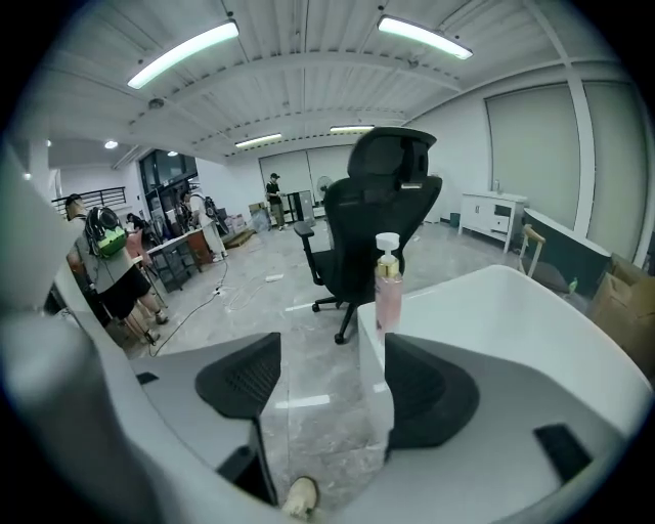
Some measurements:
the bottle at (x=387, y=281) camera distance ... 0.2 meters
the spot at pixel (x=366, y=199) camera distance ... 0.4 meters
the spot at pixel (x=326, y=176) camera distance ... 4.8 meters
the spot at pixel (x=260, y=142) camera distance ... 3.7 meters
